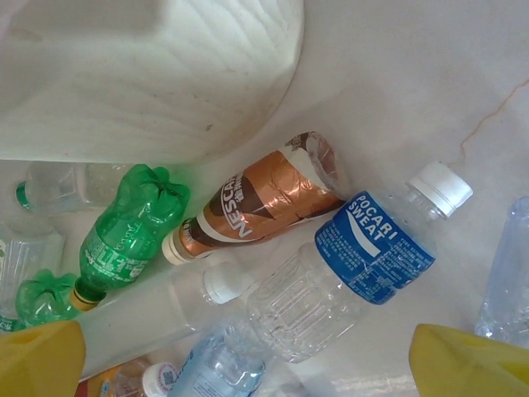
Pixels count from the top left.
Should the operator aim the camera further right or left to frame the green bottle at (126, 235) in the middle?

Left

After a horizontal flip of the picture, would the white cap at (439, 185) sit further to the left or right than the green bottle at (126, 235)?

Left

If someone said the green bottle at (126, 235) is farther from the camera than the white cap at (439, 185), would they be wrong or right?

Right

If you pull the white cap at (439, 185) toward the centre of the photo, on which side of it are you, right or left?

Left

